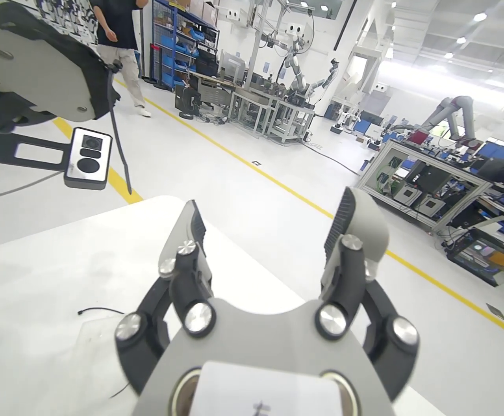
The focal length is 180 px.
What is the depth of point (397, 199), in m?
2.748
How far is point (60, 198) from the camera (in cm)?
119.5
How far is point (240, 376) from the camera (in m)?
0.046
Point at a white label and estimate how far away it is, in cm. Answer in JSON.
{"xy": [228, 389], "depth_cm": 4.3}
